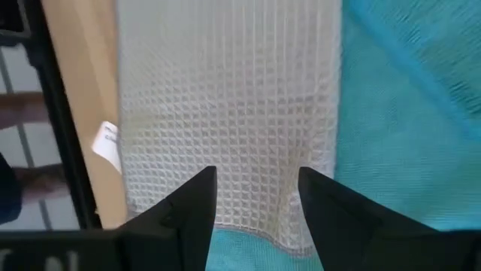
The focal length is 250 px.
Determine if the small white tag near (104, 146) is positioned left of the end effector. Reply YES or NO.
YES

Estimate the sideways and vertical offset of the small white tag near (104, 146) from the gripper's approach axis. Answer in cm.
Left by 14.1 cm; down by 3.7 cm

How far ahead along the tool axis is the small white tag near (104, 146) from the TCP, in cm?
Roughly 11.9 cm

